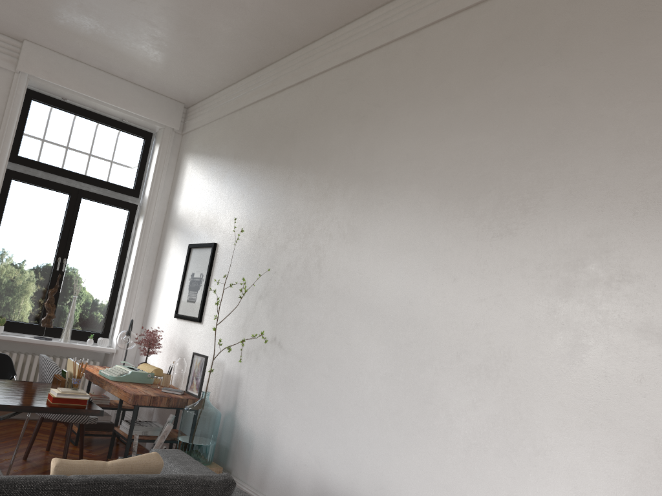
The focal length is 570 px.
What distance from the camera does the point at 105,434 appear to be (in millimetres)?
5811

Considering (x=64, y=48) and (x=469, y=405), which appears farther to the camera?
(x=64, y=48)

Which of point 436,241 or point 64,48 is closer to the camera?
point 436,241

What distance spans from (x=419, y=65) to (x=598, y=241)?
188 centimetres

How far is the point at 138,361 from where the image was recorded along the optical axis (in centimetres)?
676

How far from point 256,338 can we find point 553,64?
2.87 meters

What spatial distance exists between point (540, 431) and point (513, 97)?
1.80m

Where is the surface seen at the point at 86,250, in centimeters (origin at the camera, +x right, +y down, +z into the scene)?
(-290, -12, 681)

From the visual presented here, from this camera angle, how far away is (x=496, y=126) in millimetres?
3262

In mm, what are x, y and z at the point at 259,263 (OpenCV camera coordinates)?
(-628, 24, 5035)

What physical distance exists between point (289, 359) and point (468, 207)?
187cm

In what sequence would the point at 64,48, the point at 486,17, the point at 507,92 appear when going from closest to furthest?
the point at 507,92 < the point at 486,17 < the point at 64,48

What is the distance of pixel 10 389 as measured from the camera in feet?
12.6

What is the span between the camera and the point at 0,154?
6.00m

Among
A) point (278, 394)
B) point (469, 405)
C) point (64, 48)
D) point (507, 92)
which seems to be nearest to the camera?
point (469, 405)

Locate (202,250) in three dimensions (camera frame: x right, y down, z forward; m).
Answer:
(-1.35, -0.10, 6.02)

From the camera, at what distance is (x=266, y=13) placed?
476 centimetres

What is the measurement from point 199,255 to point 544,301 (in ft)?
13.3

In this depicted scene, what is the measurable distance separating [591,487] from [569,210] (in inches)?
49.5

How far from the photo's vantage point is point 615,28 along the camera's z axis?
281cm

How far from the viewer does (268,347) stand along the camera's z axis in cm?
463

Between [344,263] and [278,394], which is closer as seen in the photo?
[344,263]

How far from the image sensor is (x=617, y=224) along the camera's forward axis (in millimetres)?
2589
